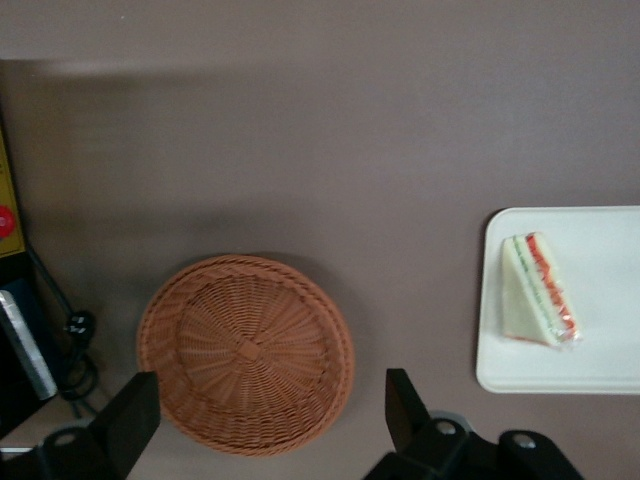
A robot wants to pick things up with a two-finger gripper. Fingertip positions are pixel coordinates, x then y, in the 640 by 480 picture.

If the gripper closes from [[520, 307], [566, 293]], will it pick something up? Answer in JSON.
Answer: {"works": true}

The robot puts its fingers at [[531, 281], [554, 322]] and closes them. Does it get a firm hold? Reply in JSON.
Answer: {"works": false, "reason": "too_narrow"}

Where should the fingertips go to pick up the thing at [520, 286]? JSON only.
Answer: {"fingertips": [[514, 302], [568, 297]]}

